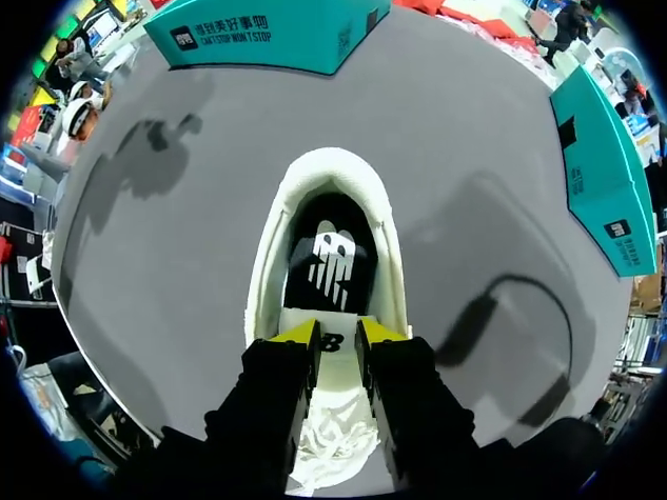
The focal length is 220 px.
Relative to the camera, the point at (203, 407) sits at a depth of 185 millimetres.
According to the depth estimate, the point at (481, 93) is 215 millimetres from the camera.
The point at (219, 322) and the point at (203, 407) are 127 millimetres apart.
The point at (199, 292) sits 199 millimetres from the camera.
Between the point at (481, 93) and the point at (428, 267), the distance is 281 millimetres.
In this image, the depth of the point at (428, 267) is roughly 195 millimetres.
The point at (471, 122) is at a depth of 210 millimetres.
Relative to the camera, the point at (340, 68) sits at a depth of 222 millimetres.
